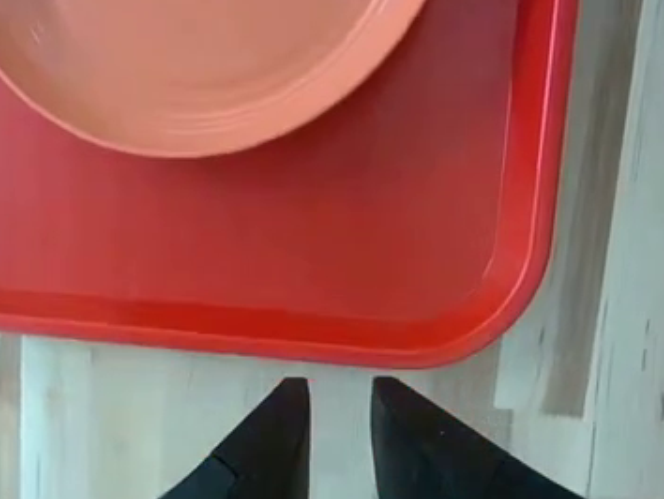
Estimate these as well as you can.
to point at the plate at pixel (181,55) how must the gripper move in left right and up down
I need it in cm.

6.7cm left, 6.8cm up.

Is the pointing axis of your fingers within 1.2cm of the tray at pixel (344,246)? (yes/no)

No.

How far does the hand have to reach forward to get level with the plate at pixel (181,55) (cm)?

23.7cm.

What depth does the camera see the tray at (cm)?

31.4cm.

